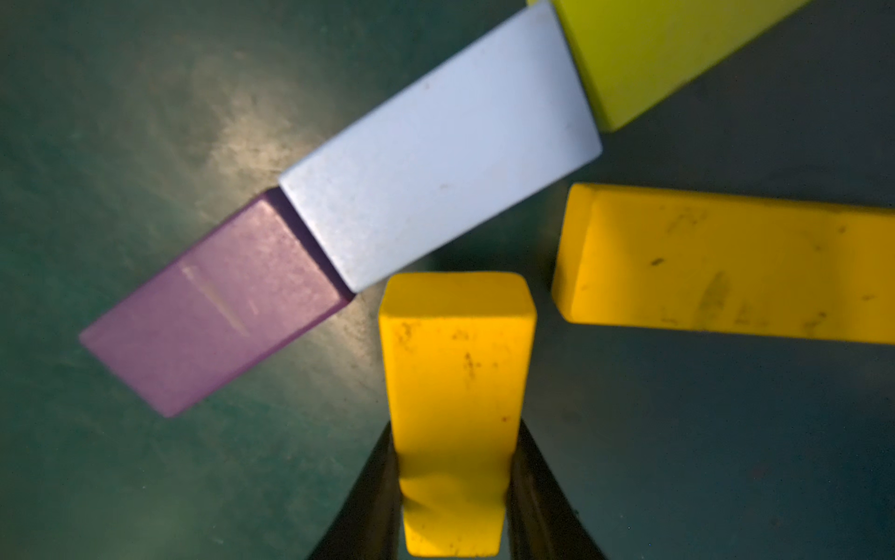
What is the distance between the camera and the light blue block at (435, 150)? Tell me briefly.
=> Looks like 6.3 centimetres.
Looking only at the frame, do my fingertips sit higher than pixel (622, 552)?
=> Yes.
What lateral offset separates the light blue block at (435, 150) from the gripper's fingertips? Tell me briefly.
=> 0.3 centimetres to the left, roughly.
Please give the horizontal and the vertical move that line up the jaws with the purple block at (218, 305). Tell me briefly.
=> Shift 5.4 centimetres to the left and 4.8 centimetres up.
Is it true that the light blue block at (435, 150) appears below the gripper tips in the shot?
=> No.
